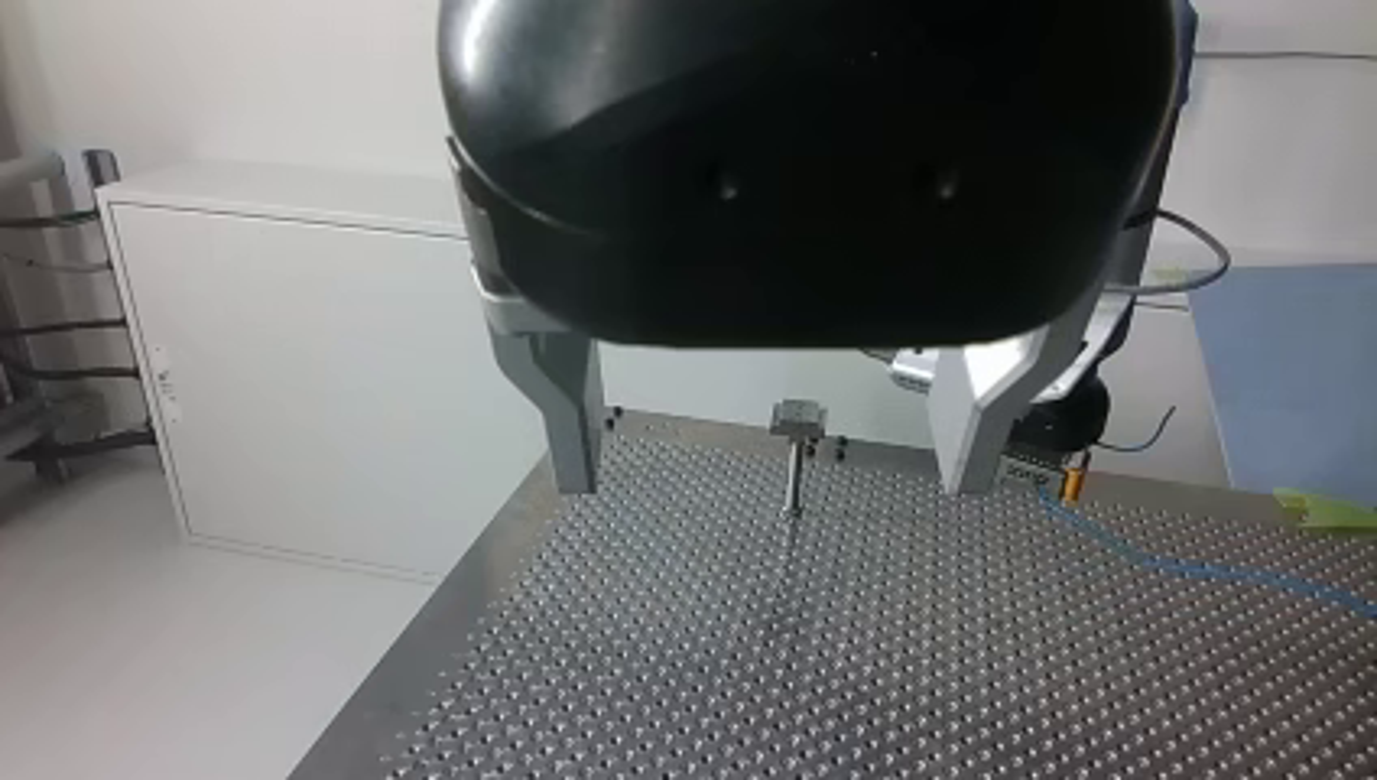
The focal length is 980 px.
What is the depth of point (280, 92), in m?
1.725
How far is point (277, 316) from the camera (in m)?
1.669
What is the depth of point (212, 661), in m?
1.690
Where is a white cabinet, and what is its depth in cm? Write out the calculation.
Pixel: (306, 391)
Opposite edges: (281, 164), (384, 571)
Size in the image = sqrt((384 - 281)^2 + (571 - 164)^2) = 420 px
Actual size: about 76.5 cm
Depth = focal length * actual size / size in the image = 980 * 76.5 / 420 = 178.5 cm
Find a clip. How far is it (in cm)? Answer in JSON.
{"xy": [797, 440], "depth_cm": 80.8}
